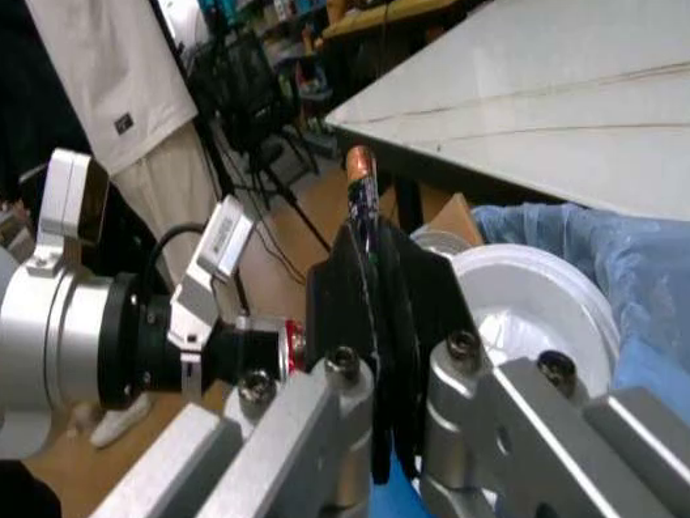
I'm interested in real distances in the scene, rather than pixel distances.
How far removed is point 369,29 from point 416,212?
45.84 inches

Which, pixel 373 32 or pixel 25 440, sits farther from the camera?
pixel 373 32

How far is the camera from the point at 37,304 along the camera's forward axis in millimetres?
266

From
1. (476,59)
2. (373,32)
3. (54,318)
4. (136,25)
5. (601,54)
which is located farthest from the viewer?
(373,32)

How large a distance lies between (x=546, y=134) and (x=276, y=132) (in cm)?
288.3

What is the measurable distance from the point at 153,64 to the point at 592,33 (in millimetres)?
1091

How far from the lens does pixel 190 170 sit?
4.000 ft

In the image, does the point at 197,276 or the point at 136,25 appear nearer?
the point at 197,276

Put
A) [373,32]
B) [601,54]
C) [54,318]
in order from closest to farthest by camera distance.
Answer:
[54,318], [601,54], [373,32]

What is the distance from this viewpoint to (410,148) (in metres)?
0.485

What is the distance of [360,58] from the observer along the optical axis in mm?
2134

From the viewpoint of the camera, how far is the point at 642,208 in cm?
25.7

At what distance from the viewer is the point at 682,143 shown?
286mm

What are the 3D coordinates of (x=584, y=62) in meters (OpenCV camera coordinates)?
(0.247, -0.152, 0.440)

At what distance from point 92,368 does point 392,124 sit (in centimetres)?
41.3

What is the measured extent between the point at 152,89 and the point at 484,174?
107.5cm

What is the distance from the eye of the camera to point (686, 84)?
331 millimetres

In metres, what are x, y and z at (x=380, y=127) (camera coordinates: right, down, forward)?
(0.049, -0.134, 0.575)

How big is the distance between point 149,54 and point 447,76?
0.925 metres

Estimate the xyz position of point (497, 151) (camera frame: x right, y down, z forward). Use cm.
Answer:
(13.8, -7.3, 38.6)

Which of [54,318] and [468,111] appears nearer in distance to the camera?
[54,318]

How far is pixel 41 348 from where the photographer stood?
0.861 ft

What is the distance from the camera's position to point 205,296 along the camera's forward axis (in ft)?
1.008
